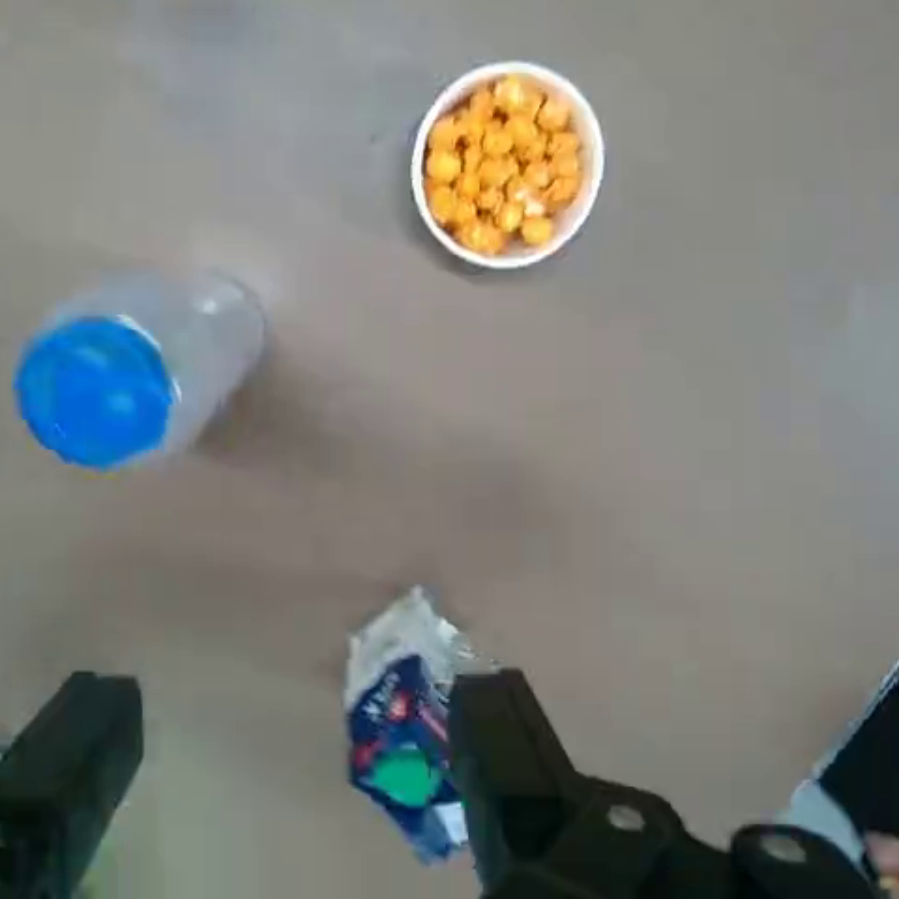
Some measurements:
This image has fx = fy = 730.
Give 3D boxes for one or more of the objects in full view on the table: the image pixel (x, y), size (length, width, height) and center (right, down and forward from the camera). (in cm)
- blue and white snack packet: [403, 665], [8.8, 7.0, 19.1], [-1.7, 17.8, 50.9] cm

